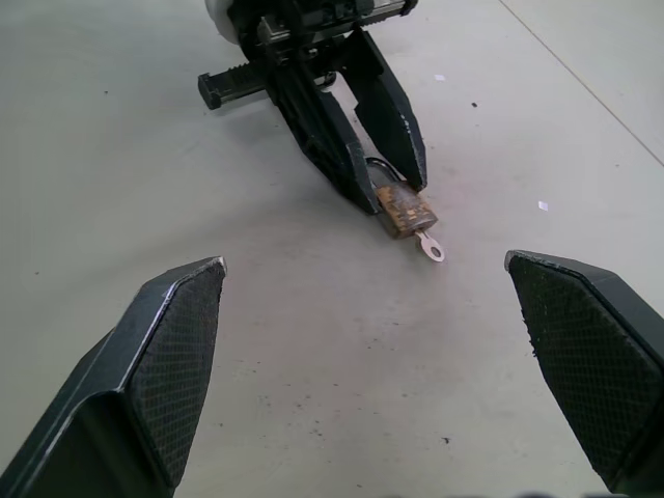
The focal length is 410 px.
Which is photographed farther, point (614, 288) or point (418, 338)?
point (418, 338)

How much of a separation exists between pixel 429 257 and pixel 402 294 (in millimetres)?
22

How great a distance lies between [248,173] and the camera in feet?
0.609

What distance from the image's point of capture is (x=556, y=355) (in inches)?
3.22

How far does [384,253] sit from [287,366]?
0.064 metres

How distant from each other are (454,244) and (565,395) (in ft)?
0.369

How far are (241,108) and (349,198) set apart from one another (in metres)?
0.074

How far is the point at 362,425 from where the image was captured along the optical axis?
0.467ft

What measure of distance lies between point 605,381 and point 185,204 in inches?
6.11

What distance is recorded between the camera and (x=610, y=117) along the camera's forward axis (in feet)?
0.838

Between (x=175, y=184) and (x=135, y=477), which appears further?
(x=175, y=184)

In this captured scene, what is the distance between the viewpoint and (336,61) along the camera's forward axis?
0.608 ft

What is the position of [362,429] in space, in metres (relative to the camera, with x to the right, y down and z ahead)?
(0.012, 0.063, 0.142)

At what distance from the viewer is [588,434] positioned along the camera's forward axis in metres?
0.072

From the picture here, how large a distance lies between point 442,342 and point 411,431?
3.7cm

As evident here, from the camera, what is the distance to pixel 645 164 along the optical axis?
0.785 feet

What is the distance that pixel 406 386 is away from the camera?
15.2 cm

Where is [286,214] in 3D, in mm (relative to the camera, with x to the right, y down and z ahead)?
(-17, -15, 179)

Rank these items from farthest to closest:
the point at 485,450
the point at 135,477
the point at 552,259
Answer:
the point at 485,450 → the point at 552,259 → the point at 135,477

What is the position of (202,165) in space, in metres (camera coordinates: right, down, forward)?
(-0.056, -0.037, 0.184)

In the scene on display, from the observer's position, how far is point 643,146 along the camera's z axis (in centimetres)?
24.7

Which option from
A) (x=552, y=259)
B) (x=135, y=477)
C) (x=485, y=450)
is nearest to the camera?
(x=135, y=477)
